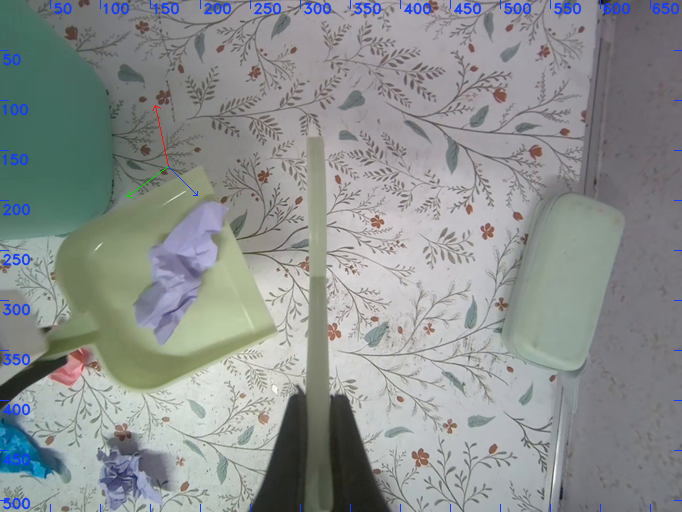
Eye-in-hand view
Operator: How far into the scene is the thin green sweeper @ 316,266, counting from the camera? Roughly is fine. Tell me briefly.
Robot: About 12 cm.
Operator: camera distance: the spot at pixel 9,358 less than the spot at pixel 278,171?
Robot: yes
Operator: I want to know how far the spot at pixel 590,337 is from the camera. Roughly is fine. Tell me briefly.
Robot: The camera is 30 cm from the spot at pixel 590,337.
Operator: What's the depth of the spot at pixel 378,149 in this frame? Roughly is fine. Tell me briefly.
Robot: Its depth is about 33 cm.
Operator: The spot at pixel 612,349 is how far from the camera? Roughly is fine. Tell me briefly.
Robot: It's 36 cm away.
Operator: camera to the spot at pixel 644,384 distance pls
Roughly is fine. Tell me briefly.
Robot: Maybe 33 cm.
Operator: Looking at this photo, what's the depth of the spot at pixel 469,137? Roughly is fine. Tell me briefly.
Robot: It's roughly 34 cm from the lens.
